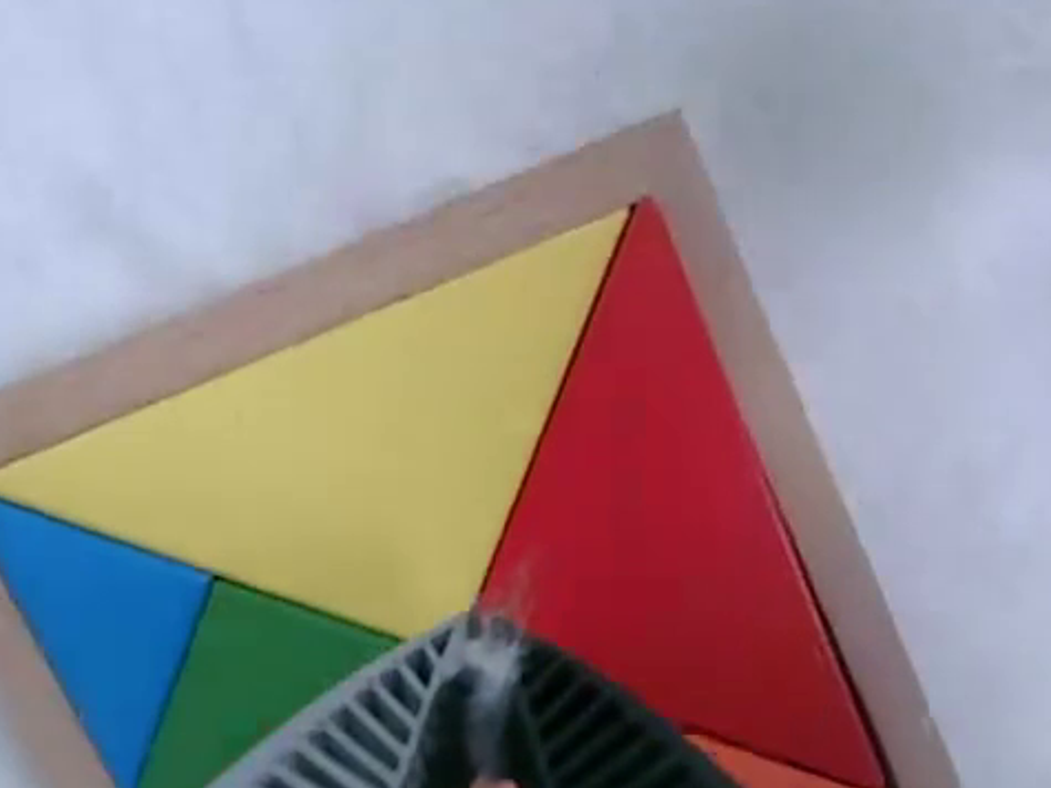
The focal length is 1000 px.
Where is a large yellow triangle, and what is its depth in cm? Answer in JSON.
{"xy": [341, 448], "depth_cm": 14.1}
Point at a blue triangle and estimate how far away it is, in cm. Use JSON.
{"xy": [98, 614], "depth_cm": 13.8}
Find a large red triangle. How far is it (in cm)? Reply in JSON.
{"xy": [662, 503], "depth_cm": 14.7}
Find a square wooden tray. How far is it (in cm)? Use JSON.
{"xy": [729, 244], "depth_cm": 14.8}
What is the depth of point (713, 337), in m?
0.15
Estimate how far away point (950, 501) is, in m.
0.16
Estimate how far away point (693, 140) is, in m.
0.15
